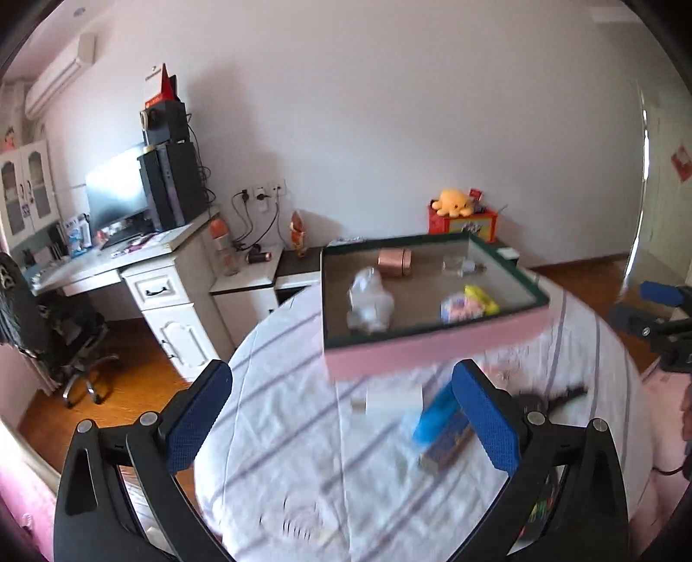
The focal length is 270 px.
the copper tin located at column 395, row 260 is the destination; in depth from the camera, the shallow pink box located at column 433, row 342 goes farther
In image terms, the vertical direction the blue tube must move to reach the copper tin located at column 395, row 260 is up.
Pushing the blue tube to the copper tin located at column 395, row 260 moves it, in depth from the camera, farther
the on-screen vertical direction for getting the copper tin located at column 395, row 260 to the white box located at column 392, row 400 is down
